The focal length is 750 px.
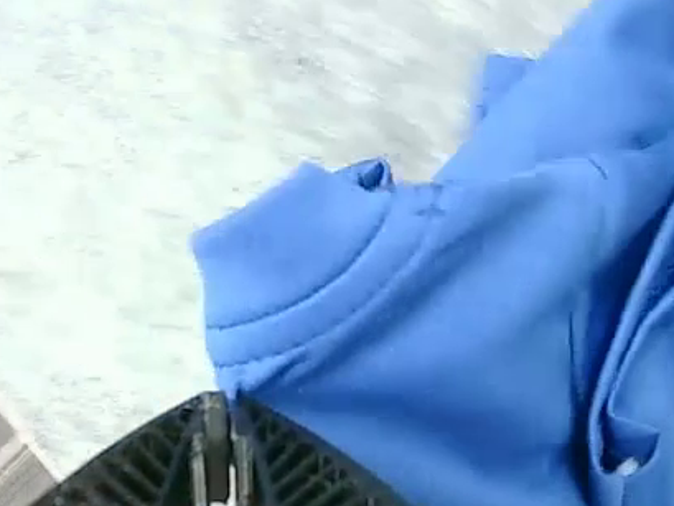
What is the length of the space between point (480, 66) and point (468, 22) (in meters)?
0.015

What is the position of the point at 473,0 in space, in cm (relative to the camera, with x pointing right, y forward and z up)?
(4.4, 25.5, 8.2)

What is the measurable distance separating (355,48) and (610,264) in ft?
0.383

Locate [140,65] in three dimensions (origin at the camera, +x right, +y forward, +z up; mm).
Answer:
(-71, 268, 68)

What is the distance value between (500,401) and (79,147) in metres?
0.180

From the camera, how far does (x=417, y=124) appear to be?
25.7cm

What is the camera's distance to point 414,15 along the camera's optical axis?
10.13 inches

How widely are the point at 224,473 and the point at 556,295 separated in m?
0.089

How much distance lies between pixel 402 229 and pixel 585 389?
0.264 feet

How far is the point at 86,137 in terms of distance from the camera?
0.271 meters

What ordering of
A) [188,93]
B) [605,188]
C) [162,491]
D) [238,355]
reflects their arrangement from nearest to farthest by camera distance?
[162,491]
[238,355]
[605,188]
[188,93]

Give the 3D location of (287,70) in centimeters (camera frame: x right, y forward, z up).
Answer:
(-1.7, 26.2, 6.3)

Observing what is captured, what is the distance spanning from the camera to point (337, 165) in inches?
10.26

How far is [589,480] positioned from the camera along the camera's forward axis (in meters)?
0.198

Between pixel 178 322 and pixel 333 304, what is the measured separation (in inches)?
5.52

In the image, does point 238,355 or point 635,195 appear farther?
point 635,195

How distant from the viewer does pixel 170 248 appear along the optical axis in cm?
26.7

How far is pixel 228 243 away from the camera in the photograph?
14.2cm

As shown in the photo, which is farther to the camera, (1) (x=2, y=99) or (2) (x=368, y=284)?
(1) (x=2, y=99)

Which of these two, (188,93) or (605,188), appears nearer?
(605,188)

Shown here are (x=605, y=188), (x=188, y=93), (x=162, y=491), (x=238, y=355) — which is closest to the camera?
(x=162, y=491)

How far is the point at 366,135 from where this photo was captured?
0.259 meters

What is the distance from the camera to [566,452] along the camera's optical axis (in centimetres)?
19.6
